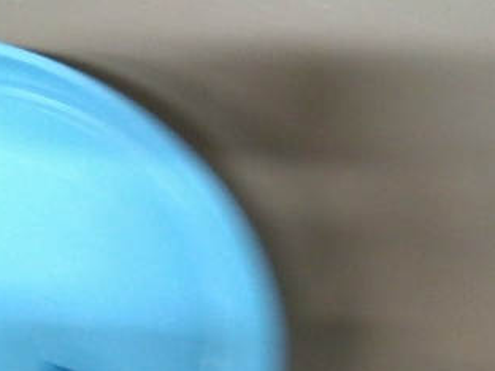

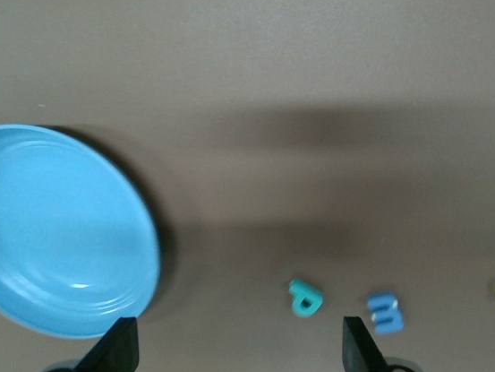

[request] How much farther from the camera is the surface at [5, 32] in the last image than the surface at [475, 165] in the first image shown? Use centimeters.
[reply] 7.5 centimetres
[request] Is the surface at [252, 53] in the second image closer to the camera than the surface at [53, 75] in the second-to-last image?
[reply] no
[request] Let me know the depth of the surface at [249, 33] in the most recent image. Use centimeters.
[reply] 24.1 centimetres
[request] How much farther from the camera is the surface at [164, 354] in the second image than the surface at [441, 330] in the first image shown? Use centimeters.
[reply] 13.6 centimetres
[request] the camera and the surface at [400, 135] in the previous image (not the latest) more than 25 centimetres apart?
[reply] no
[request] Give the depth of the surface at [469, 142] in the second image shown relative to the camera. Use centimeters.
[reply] 23.8 centimetres
